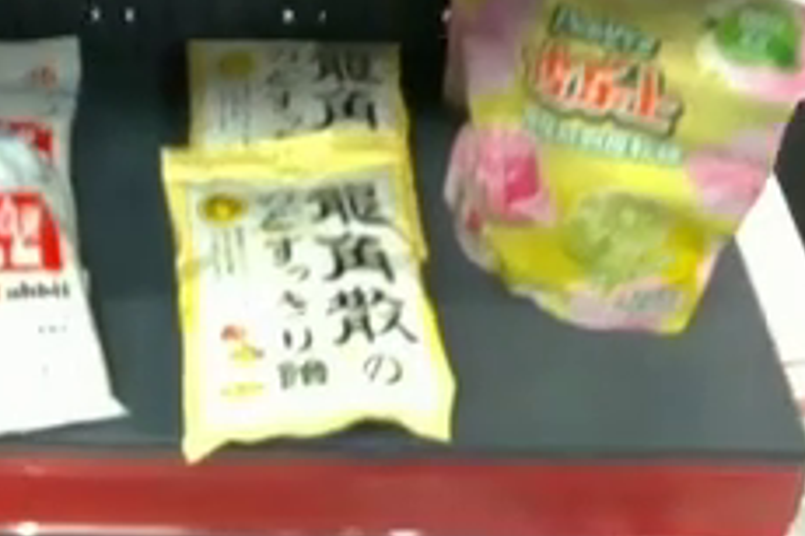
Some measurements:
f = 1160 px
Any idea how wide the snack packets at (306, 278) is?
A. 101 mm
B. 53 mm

A

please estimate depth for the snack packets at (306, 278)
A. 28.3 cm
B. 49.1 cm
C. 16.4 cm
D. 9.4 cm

B

